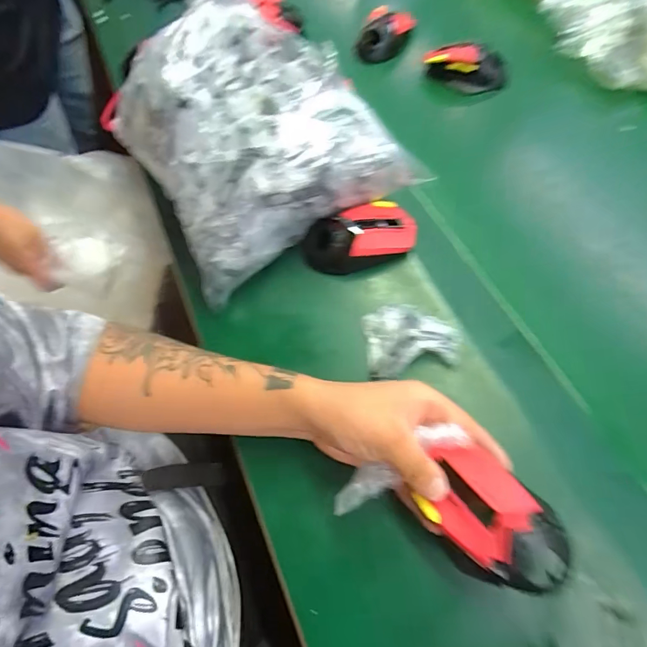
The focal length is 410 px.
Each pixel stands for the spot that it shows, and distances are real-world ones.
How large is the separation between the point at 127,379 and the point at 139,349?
0.03m

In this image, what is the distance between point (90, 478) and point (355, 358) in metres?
0.25

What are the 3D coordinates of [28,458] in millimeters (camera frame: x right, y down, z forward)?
(-180, 82, 249)

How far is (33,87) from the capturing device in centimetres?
71.8

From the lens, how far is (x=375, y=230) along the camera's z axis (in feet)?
1.42

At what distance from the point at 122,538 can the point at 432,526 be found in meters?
0.23

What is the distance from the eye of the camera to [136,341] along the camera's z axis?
35.8 centimetres

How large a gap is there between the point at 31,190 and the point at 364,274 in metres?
0.58

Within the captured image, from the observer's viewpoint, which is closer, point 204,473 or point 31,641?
point 31,641

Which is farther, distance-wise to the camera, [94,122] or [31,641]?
[94,122]

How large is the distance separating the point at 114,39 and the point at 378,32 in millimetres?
465

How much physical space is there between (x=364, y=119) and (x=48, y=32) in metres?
0.63

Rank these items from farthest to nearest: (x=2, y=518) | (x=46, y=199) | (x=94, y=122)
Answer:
(x=94, y=122) → (x=46, y=199) → (x=2, y=518)

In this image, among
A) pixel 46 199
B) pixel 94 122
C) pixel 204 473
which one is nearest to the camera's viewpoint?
pixel 204 473

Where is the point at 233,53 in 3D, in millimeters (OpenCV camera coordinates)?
(-105, -312, 471)

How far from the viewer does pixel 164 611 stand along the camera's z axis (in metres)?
0.29

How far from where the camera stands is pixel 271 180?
0.38 metres

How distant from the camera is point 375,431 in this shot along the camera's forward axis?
0.29 metres

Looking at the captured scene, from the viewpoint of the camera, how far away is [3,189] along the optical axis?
64.1 centimetres

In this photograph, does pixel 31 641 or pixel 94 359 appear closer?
pixel 31 641

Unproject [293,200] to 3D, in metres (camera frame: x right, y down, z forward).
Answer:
(-0.029, -0.120, 0.397)

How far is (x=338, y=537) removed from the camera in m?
0.34

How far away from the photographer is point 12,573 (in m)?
0.22
